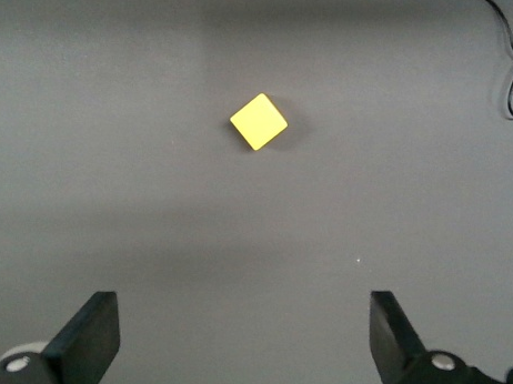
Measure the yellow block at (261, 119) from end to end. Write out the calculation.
Actual span ~ 5.0 cm
Opposite edges: (242, 135), (275, 108)
Apparent span = sqrt((275 - 242)**2 + (135 - 108)**2) = 43 px
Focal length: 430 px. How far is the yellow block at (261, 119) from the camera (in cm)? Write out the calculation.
Depth = focal length * actual span / apparent span = 430 * 5.0 / 43 = 50.0 cm
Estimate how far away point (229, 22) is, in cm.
54.9
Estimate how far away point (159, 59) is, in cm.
55.8
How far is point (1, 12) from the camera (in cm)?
55.7
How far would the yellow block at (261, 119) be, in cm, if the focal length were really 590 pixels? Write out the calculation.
Depth = focal length * actual span / apparent span = 590 * 5.0 / 43 = 68.6 cm
